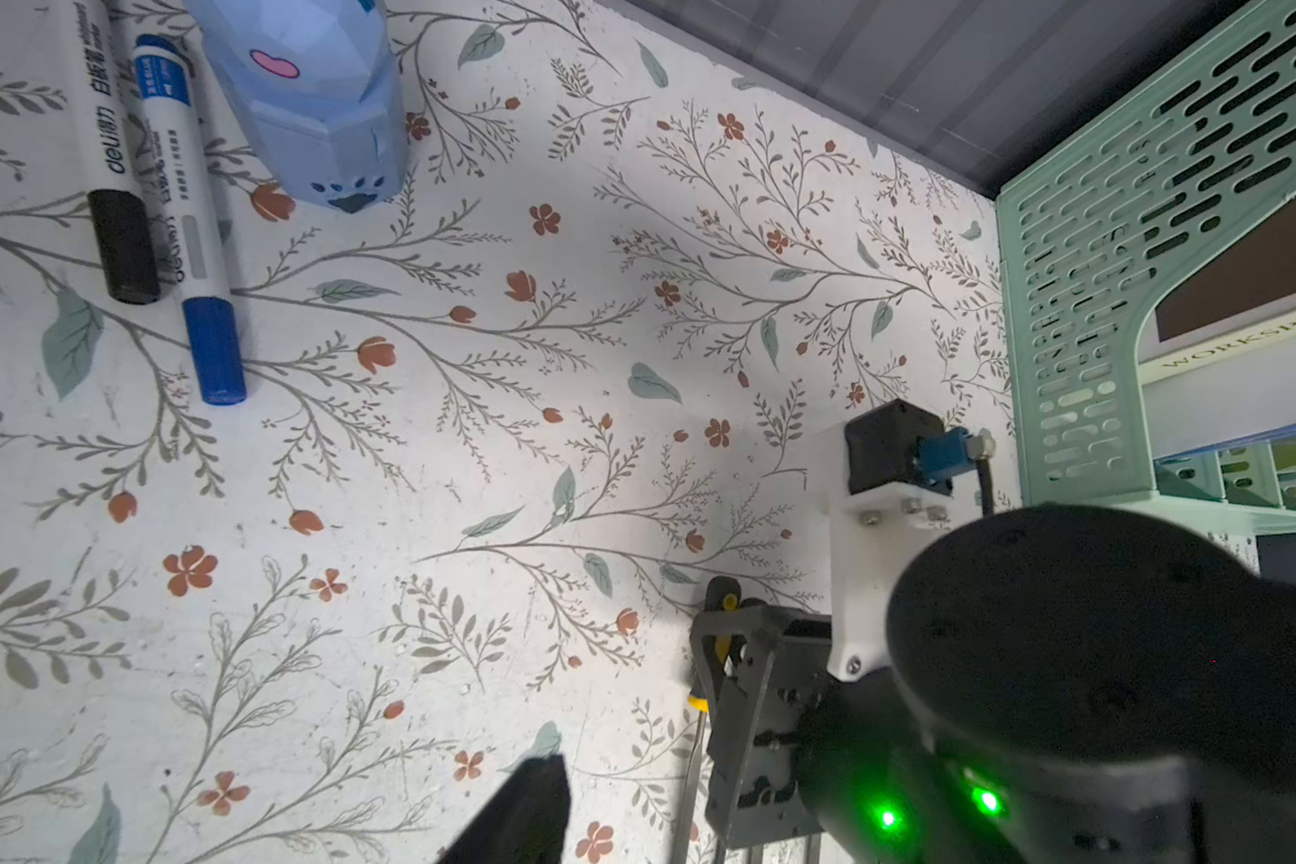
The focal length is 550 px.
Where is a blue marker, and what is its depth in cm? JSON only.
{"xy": [164, 71], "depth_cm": 21.6}
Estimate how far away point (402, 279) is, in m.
0.255
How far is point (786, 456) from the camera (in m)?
0.328
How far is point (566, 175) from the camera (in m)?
0.299
